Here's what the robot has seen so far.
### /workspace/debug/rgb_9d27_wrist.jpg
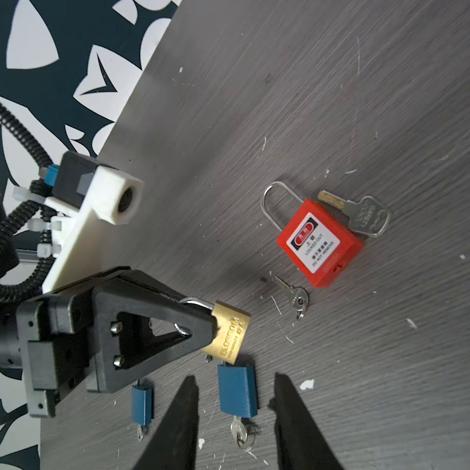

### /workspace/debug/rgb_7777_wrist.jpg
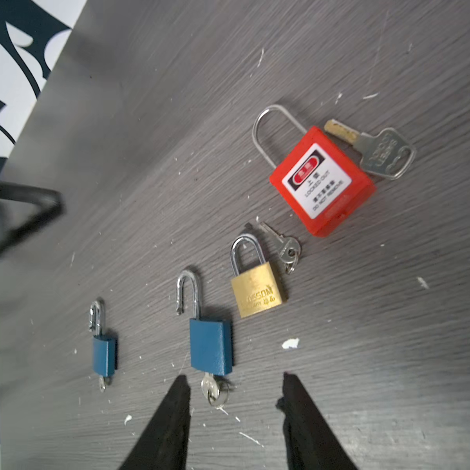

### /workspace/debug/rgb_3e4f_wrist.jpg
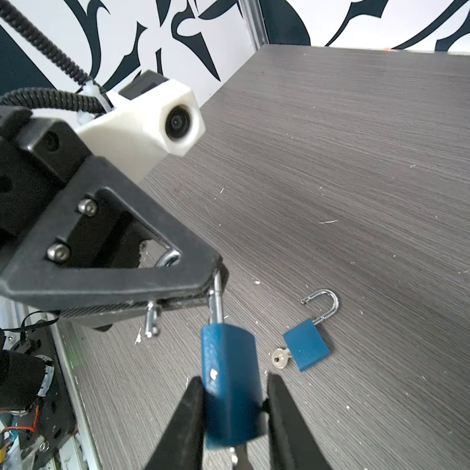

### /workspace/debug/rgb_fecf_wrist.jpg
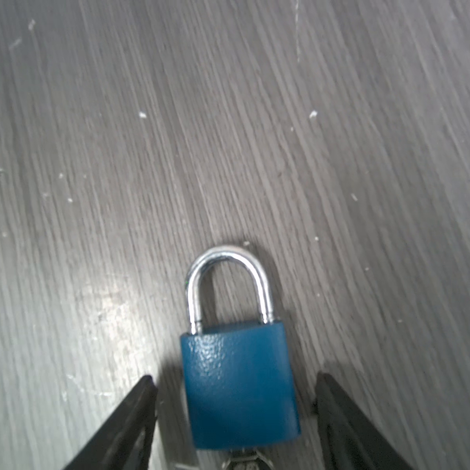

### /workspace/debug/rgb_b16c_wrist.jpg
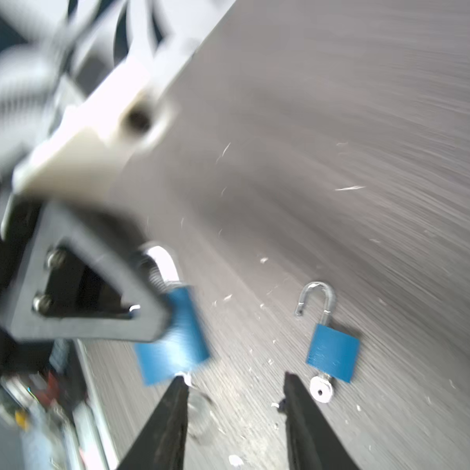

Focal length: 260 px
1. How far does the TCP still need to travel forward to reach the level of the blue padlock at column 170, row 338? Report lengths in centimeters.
around 3.0 cm
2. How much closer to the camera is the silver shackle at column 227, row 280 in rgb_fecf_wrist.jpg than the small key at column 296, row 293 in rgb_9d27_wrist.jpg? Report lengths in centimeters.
9.8 cm
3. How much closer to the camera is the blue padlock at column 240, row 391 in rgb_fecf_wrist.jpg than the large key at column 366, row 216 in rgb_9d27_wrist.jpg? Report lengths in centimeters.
8.6 cm
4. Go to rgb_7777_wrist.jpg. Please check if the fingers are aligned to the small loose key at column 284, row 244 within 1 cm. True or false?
false
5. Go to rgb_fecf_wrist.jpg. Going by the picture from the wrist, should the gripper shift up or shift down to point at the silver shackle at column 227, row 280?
up
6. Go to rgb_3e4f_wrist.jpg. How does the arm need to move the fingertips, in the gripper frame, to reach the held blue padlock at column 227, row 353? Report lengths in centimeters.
left by 0.2 cm, up by 2.0 cm, back by 0.3 cm
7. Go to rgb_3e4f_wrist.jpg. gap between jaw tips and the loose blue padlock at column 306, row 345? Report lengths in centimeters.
around 18.9 cm
